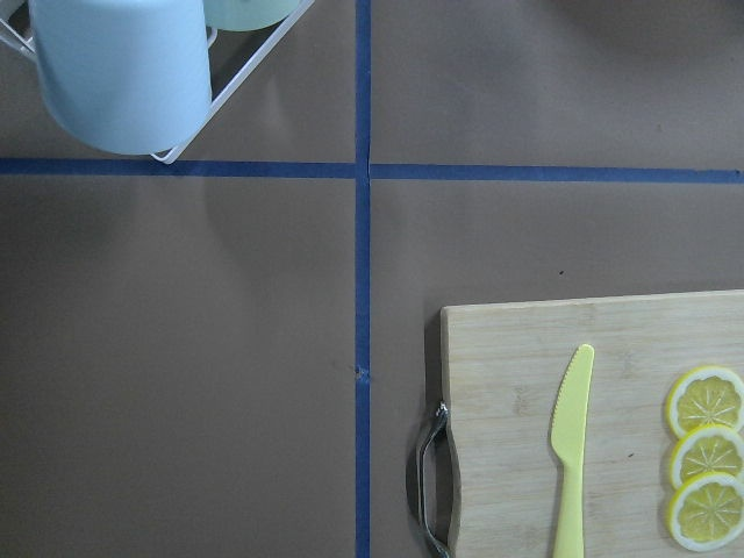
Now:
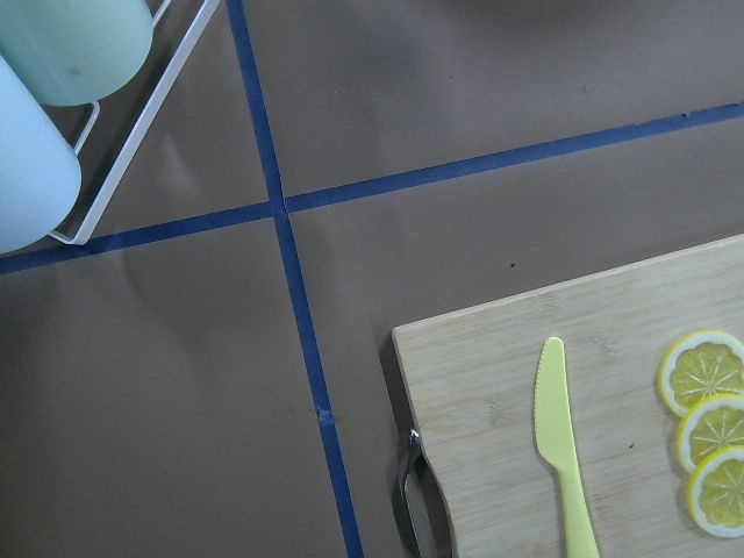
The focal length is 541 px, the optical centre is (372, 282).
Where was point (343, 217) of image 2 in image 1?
[420, 194]
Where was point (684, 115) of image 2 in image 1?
[737, 172]
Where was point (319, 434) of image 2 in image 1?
[354, 390]
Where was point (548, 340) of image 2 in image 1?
[581, 346]
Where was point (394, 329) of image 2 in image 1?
[445, 308]
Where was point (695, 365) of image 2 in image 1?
[701, 395]
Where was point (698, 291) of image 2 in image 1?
[717, 330]
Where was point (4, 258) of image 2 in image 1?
[86, 159]
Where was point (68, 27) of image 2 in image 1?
out of view
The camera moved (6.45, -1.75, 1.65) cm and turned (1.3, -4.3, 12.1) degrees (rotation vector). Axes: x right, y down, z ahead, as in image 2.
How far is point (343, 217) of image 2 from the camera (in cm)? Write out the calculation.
Same point in image 1: (420, 194)
Lens distortion: small
With the camera's turn undone = (420, 194) rotated by (-1.3, 4.3, -12.1) degrees = (442, 193)
Disparity in x = 442 - 343 = 99 px
Pixels from centre = 442 - 372 = 70 px
Depth = (focal length * move right - pixels from centre * move ahead) / disparity = (541 * 6.45 - 70 * 1.65) / 99 = (3489.45 - 115.5) / 99 = 3373.95 / 99 = 34.1 cm
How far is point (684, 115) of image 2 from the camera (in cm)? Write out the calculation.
Same point in image 1: (737, 172)
Lens distortion: small
With the camera's turn undone = (737, 172) rotated by (-1.3, 4.3, -12.1) degrees = (764, 97)
Disparity in x = 764 - 684 = 80 px
Pixels from centre = 764 - 372 = 392 px
Depth = (focal length * move right - pixels from centre * move ahead) / disparity = (541 * 6.45 - 392 * 1.65) / 80 = (3489.45 - 646.8) / 80 = 2842.65 / 80 = 35.5 cm
